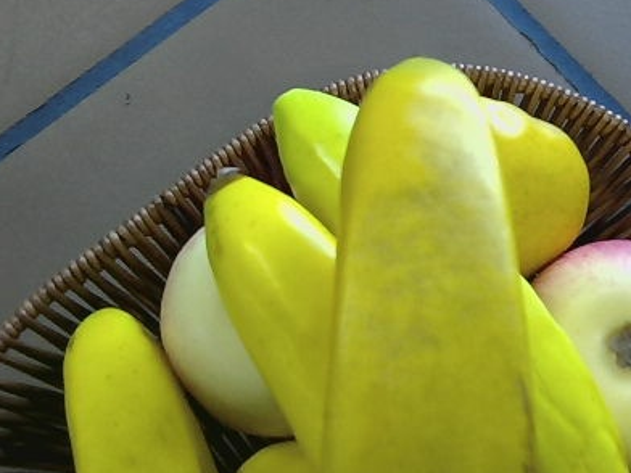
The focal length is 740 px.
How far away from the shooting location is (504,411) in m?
0.109

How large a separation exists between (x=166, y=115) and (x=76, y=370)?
0.433 ft

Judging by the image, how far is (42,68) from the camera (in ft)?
1.105

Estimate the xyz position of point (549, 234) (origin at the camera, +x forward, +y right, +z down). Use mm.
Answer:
(242, 77, -1)

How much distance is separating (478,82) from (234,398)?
0.148 meters

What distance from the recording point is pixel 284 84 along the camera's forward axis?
1.086 ft

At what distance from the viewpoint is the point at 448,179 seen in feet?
0.407

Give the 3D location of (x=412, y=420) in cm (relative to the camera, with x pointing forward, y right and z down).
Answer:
(11.0, 1.4, 2.7)

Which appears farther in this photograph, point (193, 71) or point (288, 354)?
point (193, 71)

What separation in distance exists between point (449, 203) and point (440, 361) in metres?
0.027

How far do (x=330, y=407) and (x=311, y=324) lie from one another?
0.068 m

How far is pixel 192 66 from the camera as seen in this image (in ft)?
1.097

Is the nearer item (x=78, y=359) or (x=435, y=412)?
(x=435, y=412)

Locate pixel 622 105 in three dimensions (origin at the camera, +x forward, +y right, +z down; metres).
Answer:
(0.323, 0.135, -0.058)

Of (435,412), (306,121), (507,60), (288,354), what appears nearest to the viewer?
(435,412)

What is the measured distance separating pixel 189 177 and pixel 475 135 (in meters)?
0.160

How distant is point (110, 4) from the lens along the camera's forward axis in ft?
1.123

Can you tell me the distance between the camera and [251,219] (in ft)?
0.665

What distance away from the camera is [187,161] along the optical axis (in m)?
0.325

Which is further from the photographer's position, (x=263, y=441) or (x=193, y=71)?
(x=193, y=71)

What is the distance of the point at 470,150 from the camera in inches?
5.06

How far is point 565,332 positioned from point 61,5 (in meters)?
0.262

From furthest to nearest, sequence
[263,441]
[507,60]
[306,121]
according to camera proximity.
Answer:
1. [507,60]
2. [263,441]
3. [306,121]
